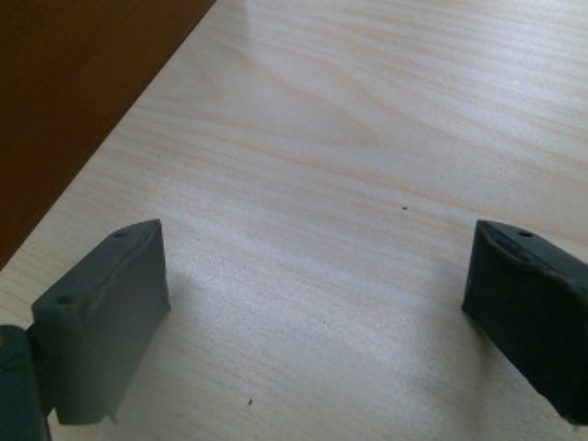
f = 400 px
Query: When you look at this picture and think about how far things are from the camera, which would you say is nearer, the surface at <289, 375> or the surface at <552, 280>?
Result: The surface at <552, 280>.
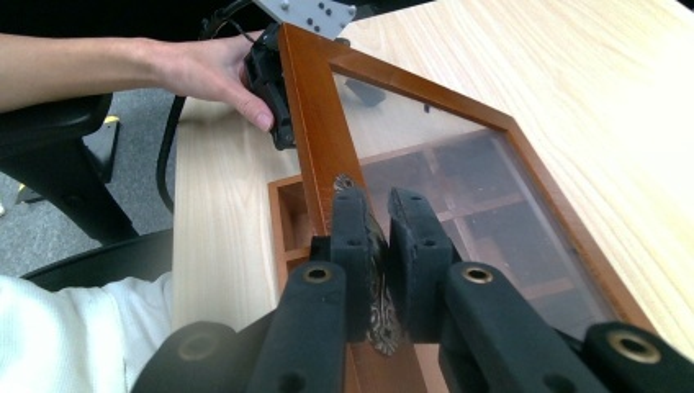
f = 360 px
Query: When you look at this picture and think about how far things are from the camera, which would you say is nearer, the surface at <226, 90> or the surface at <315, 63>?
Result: The surface at <315, 63>.
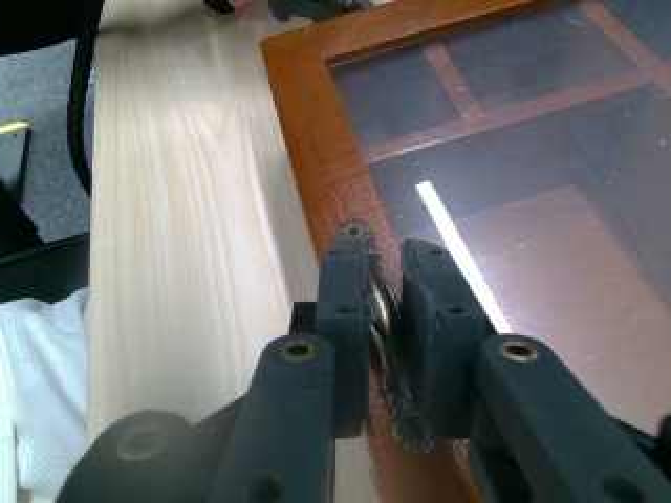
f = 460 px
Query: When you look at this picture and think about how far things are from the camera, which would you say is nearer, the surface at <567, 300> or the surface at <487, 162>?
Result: The surface at <567, 300>.
